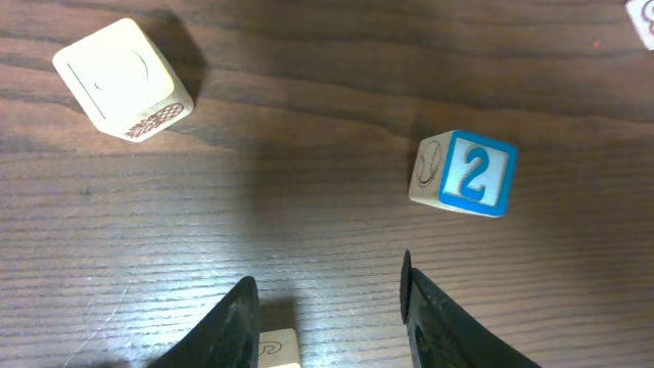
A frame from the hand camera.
Q: In image terms, is the cube @ (278, 341) left of the end effector?
Options: No | Yes
A: Yes
Q: In image terms, is the block @ (114, 70) left of the end effector?
Options: Yes | No
A: Yes
Q: What is the distance between the camera and the cube @ (278, 341)?
Options: 5.5 inches | 1.5 inches | 2.8 inches | 10.8 inches
A: 5.5 inches
Q: how far forward along the approach axis is the block @ (114, 70) relative to the finger tips
Options: 5.1 inches | 1.7 inches | 3.0 inches
A: 1.7 inches
Q: by how far is the cube @ (278, 341) above or below the gripper axis in the wrist cam image
Options: up: 1.9 inches | down: 1.9 inches
A: down: 1.9 inches
